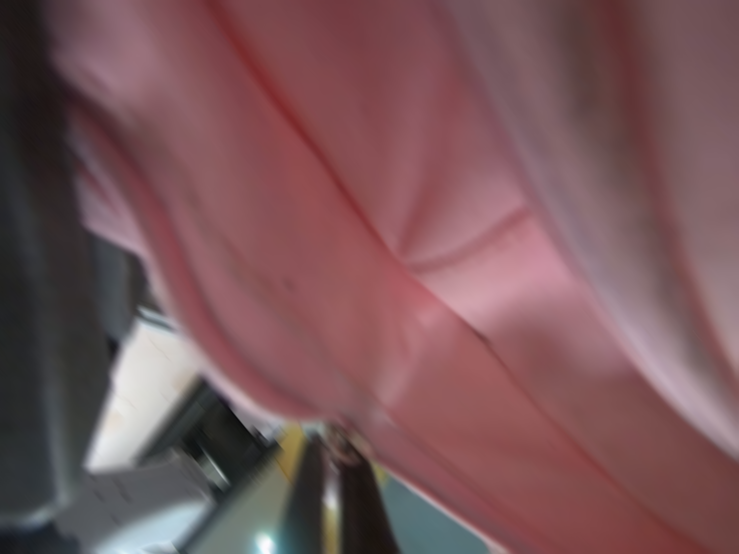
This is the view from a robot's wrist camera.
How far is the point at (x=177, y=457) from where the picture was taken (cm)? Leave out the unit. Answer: 29.7
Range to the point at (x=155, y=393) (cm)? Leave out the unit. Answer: 60.1
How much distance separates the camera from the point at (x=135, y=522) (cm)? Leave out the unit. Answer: 21.0
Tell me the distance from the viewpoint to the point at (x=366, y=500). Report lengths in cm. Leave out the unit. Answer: 6.9
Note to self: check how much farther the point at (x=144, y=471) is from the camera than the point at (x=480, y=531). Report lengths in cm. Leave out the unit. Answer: 14.3
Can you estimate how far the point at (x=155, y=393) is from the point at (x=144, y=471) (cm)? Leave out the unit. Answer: 42.6
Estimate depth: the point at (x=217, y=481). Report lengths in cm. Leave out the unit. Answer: 32.9
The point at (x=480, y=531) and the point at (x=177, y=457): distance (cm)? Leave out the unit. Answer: 30.6
